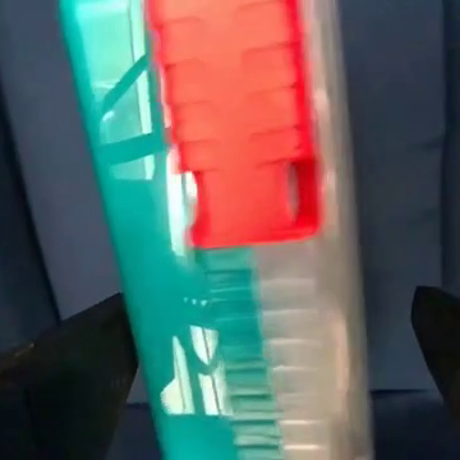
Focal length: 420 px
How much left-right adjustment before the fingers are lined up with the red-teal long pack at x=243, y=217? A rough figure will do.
Left by 1 cm

